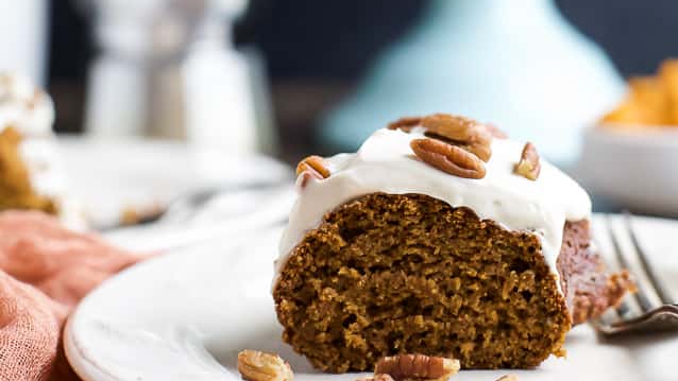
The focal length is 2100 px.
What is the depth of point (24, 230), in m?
0.681
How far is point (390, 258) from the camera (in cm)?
59.9
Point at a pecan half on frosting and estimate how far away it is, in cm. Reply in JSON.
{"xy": [448, 158], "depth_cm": 59.5}
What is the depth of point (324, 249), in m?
0.600
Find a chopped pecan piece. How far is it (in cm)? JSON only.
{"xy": [418, 369], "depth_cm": 57.1}
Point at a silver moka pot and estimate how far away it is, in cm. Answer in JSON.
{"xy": [164, 2], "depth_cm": 107.8}
